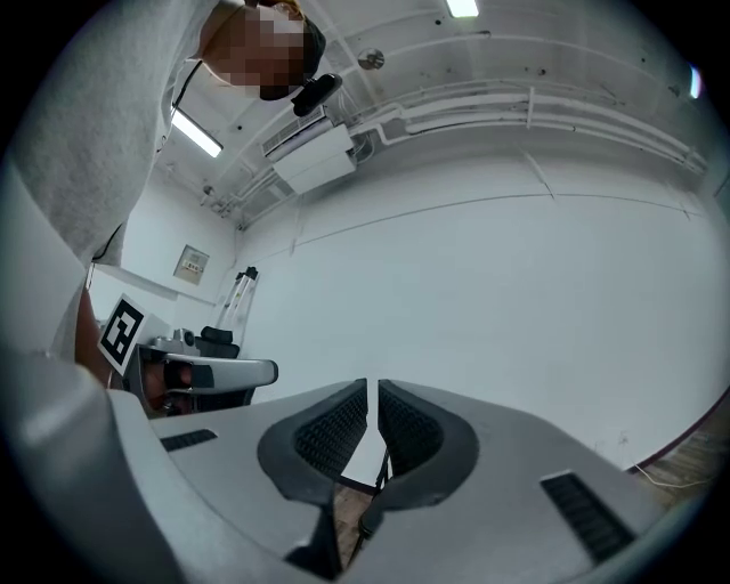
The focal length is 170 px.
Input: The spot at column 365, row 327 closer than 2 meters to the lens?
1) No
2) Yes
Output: 2)
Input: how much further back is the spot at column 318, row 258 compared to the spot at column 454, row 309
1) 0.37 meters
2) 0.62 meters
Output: 2)
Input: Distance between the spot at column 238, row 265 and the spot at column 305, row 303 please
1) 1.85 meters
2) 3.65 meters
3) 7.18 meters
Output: 1)
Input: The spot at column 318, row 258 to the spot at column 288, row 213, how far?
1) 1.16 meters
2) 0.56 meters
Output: 1)
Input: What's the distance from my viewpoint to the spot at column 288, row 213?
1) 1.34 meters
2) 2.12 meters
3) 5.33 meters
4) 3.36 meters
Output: 2)
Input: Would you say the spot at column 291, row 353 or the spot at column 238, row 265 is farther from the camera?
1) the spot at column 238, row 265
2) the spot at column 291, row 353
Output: 1)
